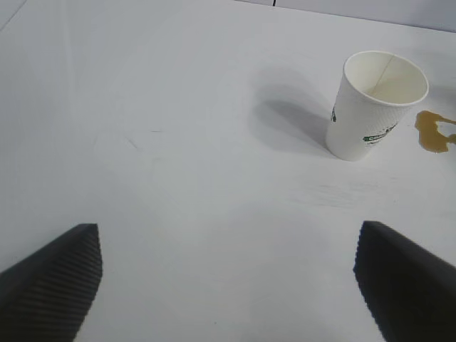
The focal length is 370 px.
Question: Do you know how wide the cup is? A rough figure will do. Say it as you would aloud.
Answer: Eight centimetres

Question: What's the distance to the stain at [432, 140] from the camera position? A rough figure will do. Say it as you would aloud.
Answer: Fifty-two centimetres

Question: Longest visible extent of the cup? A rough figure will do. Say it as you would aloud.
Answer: Thirteen centimetres

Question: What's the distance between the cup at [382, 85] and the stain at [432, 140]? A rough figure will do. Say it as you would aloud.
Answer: Thirteen centimetres

